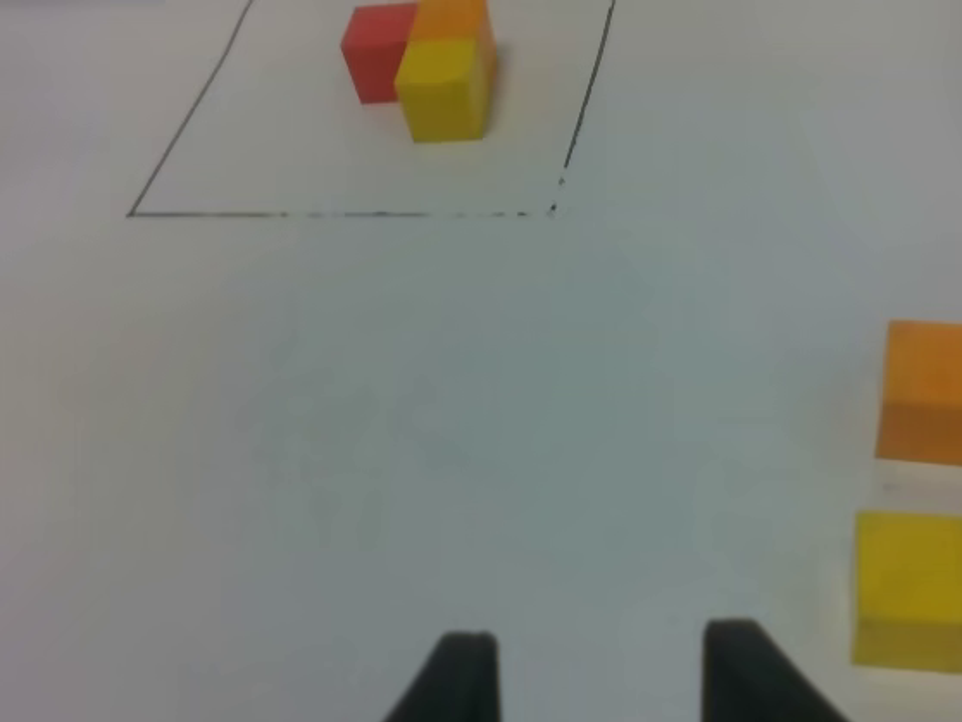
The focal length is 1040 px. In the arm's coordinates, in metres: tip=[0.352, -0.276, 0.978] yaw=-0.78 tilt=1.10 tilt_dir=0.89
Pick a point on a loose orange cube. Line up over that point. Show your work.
Loose orange cube: at (938, 393)
Where the gripper would land: below the image
Gap right in the image ~ 0.105 m
Gap up in the image ~ 0.204 m
Image right, in the arm's axes = (cos(yaw), sin(yaw)) = (cos(-0.78), sin(-0.78)) = (0.711, -0.703)
Image up, in the arm's axes = (-sin(yaw), cos(yaw)) = (0.703, 0.711)
Move = gap right * image right + gap up * image up = 0.105 * (0.711, -0.703) + 0.204 * (0.703, 0.711) = (0.218, 0.071) m
Goal = tip + move = (0.352, -0.276) + (0.218, 0.071) = (0.570, -0.205) m
Length of the move = sqrt(0.218**2 + 0.071**2) = 0.229 m
Lined up already (within 0.02 m)? 0.229 >= 0.02, so no
